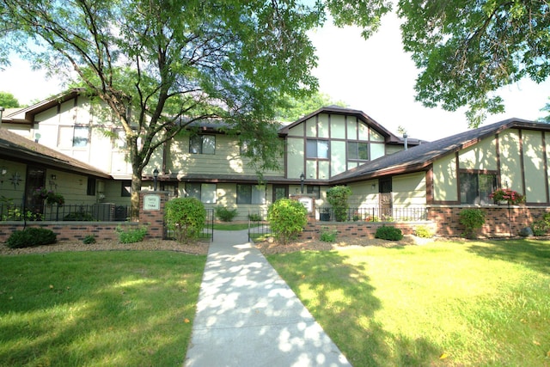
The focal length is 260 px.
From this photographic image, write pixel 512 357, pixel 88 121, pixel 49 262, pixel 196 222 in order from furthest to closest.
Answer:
pixel 88 121 → pixel 196 222 → pixel 49 262 → pixel 512 357

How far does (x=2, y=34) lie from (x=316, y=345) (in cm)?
1314

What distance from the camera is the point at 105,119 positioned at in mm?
14781

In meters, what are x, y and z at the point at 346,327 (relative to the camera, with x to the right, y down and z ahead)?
(0.88, 1.77, 3.15)

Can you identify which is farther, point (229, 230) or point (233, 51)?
point (229, 230)

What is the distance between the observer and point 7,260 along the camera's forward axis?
549cm

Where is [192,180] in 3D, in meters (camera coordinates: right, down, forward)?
(-5.30, -0.22, 16.42)

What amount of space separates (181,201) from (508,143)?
566 inches

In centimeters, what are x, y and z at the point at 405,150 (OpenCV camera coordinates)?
(866, -217, 1709)

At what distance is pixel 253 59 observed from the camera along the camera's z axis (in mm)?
6273

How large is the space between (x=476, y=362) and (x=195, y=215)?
701 centimetres

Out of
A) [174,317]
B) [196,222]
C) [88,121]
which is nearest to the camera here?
[174,317]

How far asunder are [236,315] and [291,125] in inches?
603

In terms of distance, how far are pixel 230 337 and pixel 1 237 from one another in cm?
868

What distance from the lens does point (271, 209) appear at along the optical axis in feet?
27.8

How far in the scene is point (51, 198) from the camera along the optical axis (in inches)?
416

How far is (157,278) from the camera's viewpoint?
15.9 feet

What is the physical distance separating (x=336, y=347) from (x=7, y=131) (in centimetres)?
1653

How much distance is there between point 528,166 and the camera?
39.3 feet

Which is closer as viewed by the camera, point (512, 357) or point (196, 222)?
point (512, 357)

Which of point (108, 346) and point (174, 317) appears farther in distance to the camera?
point (174, 317)

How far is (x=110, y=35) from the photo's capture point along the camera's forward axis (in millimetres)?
9219

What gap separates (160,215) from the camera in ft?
27.9
